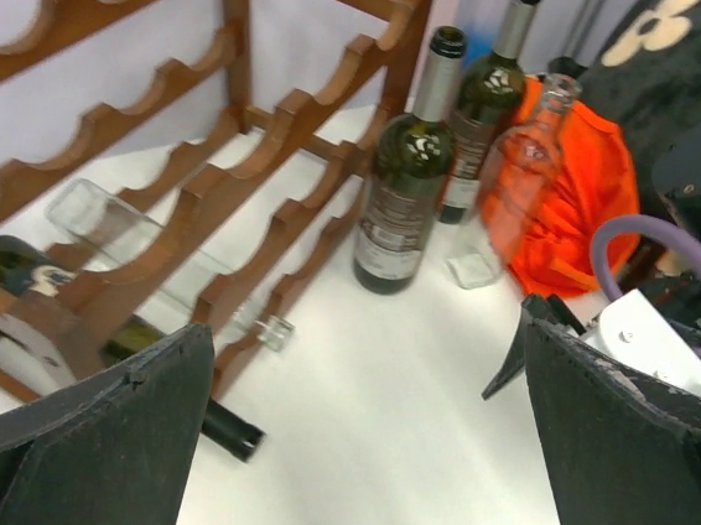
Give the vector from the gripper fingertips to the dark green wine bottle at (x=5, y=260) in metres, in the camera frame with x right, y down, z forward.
(-0.306, -0.022, 0.294)

